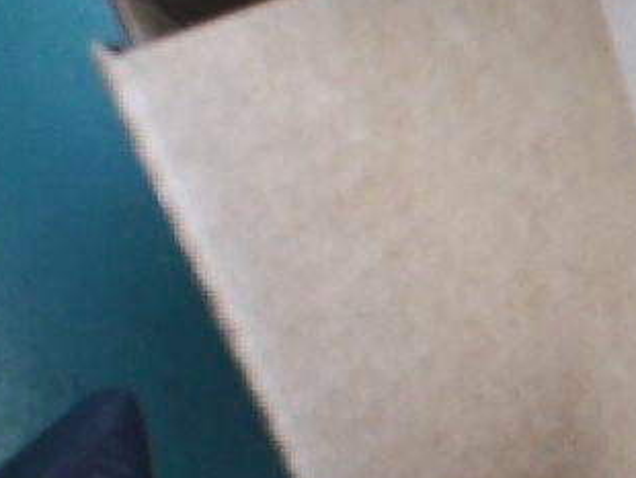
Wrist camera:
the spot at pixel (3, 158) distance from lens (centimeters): 20.9
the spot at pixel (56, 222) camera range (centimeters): 21.1
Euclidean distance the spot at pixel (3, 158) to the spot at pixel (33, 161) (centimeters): 0.6
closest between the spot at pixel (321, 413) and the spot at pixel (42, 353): spot at pixel (321, 413)
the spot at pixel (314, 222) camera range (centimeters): 10.9
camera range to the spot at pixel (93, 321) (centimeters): 21.5
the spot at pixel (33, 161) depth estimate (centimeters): 20.9
